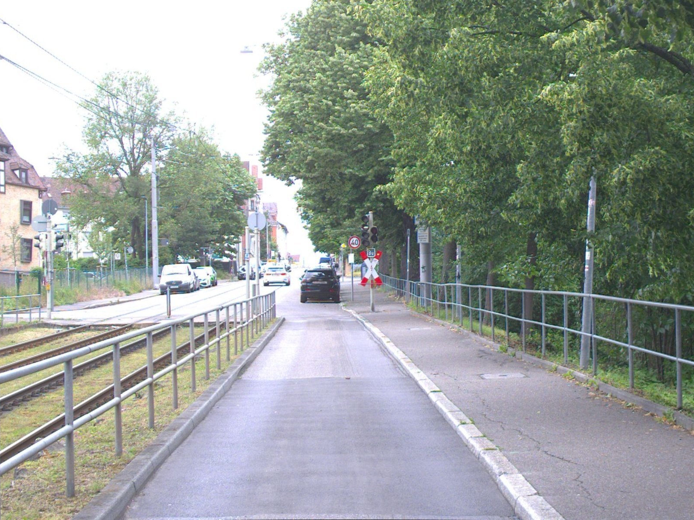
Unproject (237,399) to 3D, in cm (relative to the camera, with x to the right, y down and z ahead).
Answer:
(-127, 160, 1715)

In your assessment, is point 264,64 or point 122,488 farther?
point 264,64

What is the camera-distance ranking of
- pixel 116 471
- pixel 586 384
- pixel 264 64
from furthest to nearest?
pixel 264 64
pixel 586 384
pixel 116 471

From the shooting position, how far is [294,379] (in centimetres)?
2035

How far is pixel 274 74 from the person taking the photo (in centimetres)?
6314

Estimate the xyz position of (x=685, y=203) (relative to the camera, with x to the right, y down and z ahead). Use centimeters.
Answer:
(277, -46, 1216)

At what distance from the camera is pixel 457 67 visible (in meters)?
15.4

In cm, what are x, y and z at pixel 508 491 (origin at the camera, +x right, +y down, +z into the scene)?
(106, 152, 979)

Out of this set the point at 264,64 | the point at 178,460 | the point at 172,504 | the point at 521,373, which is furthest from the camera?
the point at 264,64

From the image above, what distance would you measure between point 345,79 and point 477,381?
25.3 meters

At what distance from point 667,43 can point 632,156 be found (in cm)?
579

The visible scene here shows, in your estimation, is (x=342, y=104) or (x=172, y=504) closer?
(x=172, y=504)

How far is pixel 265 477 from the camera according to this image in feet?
34.3

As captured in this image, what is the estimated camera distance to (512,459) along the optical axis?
1097 cm

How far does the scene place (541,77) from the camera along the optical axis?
1393 centimetres

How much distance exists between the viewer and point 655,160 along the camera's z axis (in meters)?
11.7

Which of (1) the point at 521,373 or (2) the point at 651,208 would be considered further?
(1) the point at 521,373

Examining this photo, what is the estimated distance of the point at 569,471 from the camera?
10.1 metres

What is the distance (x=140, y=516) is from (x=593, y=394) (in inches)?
305

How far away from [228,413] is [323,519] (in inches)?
263

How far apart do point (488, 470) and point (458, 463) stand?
0.55 meters

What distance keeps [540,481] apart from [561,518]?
139 centimetres

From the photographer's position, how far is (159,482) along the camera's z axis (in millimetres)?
10145
